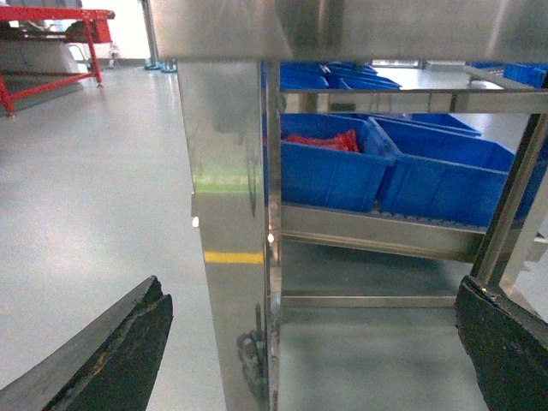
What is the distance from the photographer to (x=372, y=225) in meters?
0.903

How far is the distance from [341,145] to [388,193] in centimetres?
23.8

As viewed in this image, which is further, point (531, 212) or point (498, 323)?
point (531, 212)

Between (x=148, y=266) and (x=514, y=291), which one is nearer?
(x=514, y=291)

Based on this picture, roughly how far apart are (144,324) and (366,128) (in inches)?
42.89

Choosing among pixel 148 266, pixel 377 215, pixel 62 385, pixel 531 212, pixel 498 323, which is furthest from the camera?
pixel 148 266

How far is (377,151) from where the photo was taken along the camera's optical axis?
0.957m

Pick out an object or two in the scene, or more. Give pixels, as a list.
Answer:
- steel post [227,215]

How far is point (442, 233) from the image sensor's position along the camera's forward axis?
913 millimetres

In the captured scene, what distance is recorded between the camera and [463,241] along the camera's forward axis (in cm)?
92.7

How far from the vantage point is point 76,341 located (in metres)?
0.073

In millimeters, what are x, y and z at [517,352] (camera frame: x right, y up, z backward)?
(53, -31, -76)

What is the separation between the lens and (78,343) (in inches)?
2.80

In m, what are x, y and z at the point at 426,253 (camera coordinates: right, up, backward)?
(0.400, -0.109, -0.949)

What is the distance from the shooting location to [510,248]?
79.6cm

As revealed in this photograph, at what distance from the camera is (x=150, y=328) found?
3.43 inches
